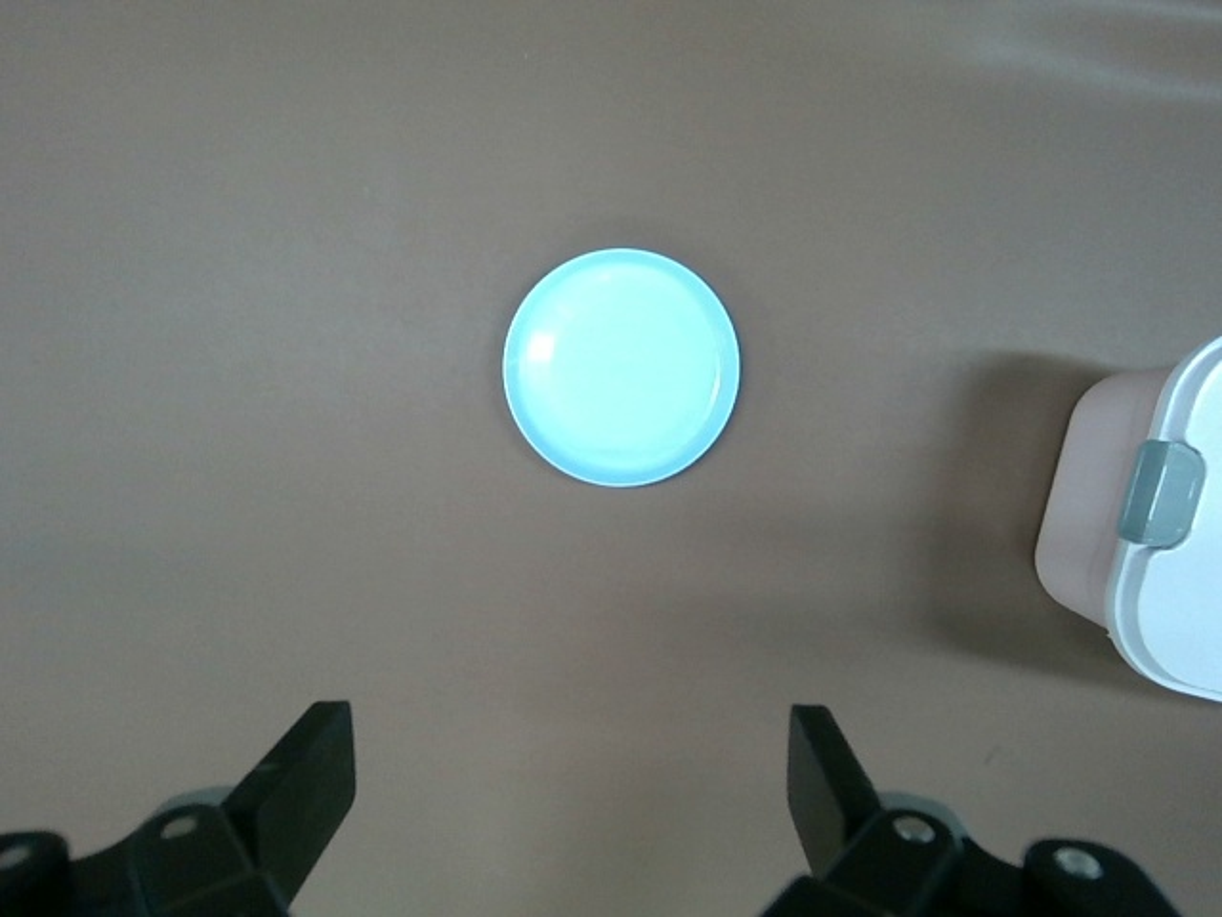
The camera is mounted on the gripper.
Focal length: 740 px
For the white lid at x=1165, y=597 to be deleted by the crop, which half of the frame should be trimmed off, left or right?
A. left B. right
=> B
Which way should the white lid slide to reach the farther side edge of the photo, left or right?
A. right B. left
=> B
